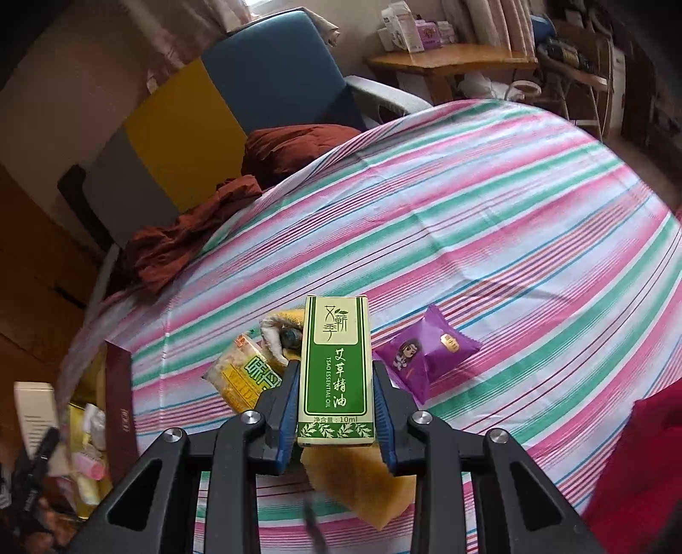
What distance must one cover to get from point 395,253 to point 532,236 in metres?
0.144

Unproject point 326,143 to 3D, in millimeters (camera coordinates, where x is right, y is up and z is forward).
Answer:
(-18, 328, 489)

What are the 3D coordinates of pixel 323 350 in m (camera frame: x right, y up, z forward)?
(-0.005, -0.023, 0.113)

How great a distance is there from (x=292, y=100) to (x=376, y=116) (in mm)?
525

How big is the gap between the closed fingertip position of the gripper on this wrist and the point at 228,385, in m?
0.097

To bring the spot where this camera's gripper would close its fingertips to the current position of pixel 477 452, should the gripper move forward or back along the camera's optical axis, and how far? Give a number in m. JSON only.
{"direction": "back", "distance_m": 0.067}

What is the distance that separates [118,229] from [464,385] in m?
1.278

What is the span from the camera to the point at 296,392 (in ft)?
0.335

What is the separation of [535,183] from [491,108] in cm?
22.9

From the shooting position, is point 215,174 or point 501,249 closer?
point 501,249

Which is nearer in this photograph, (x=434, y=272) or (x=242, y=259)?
(x=434, y=272)

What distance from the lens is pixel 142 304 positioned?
1.304 feet

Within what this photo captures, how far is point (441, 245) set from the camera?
0.234 metres

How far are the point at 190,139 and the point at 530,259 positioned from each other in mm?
973

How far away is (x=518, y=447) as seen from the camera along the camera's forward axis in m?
0.055

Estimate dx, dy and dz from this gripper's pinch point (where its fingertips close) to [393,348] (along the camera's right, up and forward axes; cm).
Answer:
(4.1, 0.0, 5.3)

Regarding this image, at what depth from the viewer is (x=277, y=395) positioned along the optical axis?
0.094 meters

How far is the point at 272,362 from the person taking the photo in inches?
7.00

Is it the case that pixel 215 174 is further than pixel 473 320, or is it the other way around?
pixel 215 174

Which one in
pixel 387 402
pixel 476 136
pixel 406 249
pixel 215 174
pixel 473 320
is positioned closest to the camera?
pixel 387 402

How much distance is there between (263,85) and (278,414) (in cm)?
92.1

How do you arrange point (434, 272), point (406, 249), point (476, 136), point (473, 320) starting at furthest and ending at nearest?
point (476, 136), point (406, 249), point (434, 272), point (473, 320)

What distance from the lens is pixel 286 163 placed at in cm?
49.2

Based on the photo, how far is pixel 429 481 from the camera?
49 millimetres

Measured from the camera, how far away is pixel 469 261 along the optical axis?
215 millimetres

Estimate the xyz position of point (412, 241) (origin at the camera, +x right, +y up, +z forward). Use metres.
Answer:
(0.078, 0.056, 0.248)

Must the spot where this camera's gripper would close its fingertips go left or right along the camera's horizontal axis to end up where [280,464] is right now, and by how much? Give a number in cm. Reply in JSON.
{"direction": "left", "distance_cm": 1.7}
